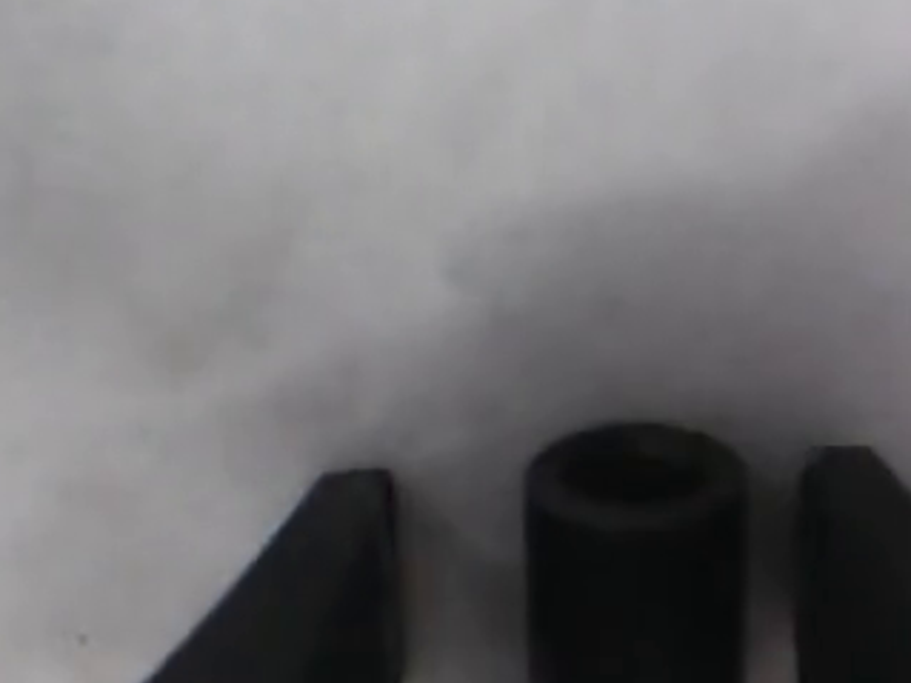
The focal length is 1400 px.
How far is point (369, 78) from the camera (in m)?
0.115
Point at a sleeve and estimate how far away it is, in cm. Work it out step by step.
Location: (638, 681)
Opposite edges: (529, 651), (743, 651)
Apparent size = 743 − 529 = 214 px
Actual size ≈ 1.6 cm
Depth = focal length × actual size ÷ apparent size = 1400 × 1.6 ÷ 214 = 10.5 cm
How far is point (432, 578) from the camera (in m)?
0.125
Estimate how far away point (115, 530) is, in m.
0.122
